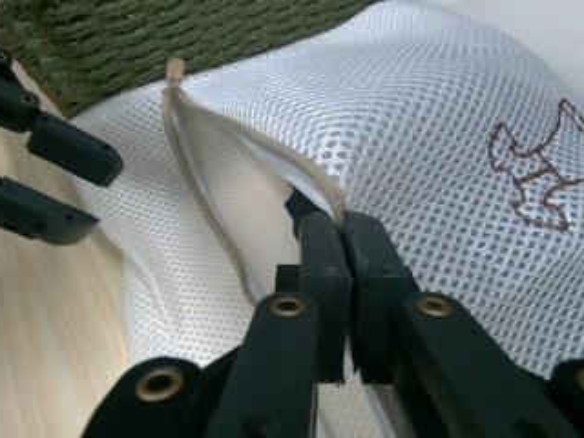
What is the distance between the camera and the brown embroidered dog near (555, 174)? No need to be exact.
17 centimeters.
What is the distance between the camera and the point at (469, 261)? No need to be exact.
15 centimeters.
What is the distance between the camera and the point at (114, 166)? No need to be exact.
19 centimeters.
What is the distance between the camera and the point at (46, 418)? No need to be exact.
20 centimeters.
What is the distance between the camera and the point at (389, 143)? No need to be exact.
14 centimeters.
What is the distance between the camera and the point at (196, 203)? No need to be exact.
25 centimeters.
